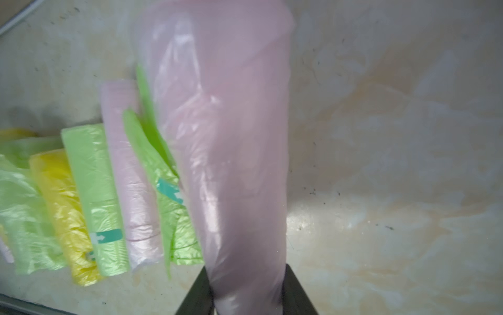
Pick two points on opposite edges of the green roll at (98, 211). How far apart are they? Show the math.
Actual size ≈ 12.7 cm
Opposite edges: (81, 126), (111, 275)
Size in the image = √((111 - 81)² + (275 - 126)²) = 152 px
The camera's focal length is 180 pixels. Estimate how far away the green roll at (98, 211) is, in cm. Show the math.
Distance = focal length × actual size / size in the image = 180 × 12.7 / 152 = 15.0 cm
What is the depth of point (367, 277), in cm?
13.8
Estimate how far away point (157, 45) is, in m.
0.050
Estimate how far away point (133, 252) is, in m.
0.147
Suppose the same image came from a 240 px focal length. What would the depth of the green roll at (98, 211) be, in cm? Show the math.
Distance = focal length × actual size / size in the image = 240 × 12.7 / 152 = 20.1 cm
